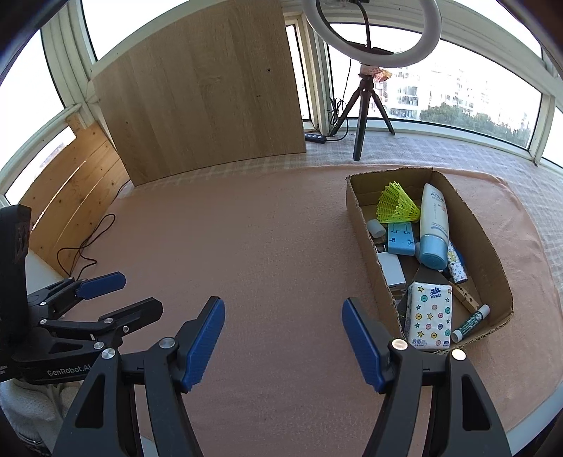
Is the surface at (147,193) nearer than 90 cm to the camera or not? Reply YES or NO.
YES
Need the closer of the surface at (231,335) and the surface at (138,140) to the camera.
The surface at (231,335)
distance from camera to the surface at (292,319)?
Roughly 25.3 cm
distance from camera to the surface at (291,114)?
Roughly 40.7 cm
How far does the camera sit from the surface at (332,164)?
Roughly 42.4 cm
